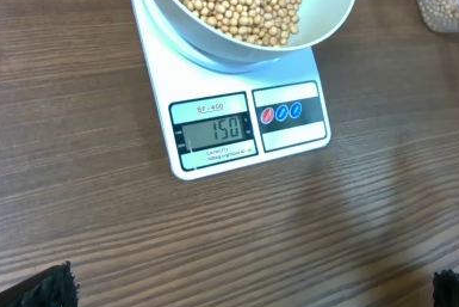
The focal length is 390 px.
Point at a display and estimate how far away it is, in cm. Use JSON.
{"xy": [219, 131], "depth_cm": 31.8}
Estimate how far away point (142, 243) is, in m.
0.297
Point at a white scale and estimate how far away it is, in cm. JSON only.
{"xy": [241, 111], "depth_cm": 32.6}
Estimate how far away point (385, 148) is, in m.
0.406
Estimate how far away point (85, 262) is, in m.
0.279
